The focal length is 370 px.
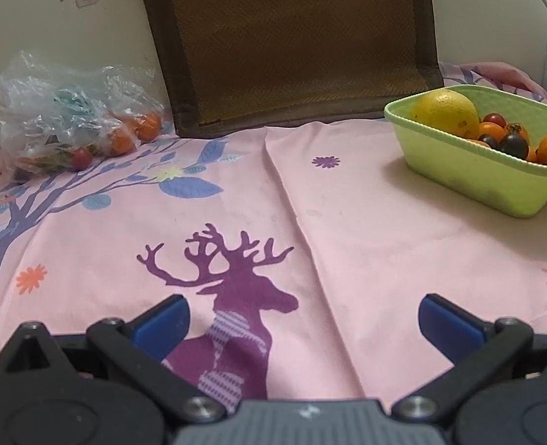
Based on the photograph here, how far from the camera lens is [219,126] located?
1.435 feet

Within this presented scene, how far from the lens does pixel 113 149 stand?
0.42m

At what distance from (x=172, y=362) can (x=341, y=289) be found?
10.1cm

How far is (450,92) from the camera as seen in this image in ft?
0.89

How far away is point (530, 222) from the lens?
22.1 cm

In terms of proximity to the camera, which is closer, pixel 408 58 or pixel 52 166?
pixel 52 166

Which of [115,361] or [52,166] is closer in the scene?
[115,361]

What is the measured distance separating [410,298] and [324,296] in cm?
4.8

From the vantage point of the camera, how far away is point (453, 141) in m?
0.23

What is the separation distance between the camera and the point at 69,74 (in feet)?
1.37

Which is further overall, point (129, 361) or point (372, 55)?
point (372, 55)

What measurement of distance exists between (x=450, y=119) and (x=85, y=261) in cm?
30.7

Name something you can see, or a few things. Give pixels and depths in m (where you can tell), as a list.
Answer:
- light green basket (492, 180): 0.223 m
- big yellow citrus (448, 113): 0.265 m
- clear plastic bag (55, 111)
- brown woven cushion (286, 3): 0.404 m
- red tomato (82, 158): 0.401 m

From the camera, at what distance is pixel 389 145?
346mm

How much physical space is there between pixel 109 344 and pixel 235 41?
1.427ft

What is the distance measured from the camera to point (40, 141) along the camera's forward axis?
1.227ft

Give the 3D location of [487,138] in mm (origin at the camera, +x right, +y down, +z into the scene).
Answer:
(187, -74, 277)

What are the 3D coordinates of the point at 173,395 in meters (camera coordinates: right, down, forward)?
(-0.020, 0.034, 0.065)
